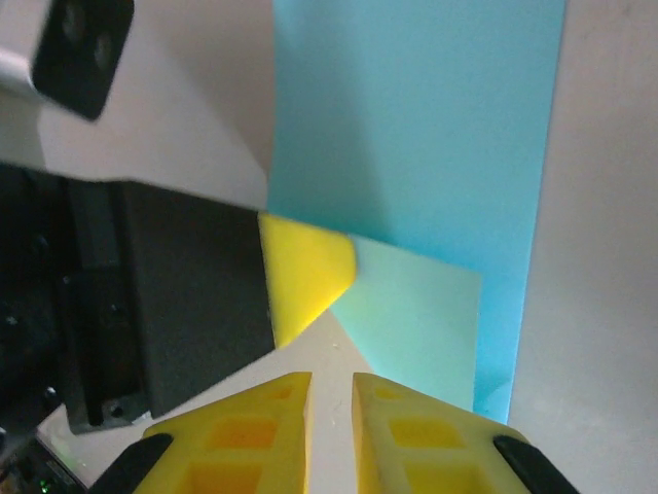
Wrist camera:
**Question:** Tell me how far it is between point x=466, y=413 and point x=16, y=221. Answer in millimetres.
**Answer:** approx 95 mm

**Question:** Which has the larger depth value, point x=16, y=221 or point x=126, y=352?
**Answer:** Point x=126, y=352 is the more distant one.

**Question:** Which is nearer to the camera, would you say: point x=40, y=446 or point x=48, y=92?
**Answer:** Point x=48, y=92 is nearer.

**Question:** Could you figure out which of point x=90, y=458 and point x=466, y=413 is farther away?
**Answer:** Point x=90, y=458 lies farther out.

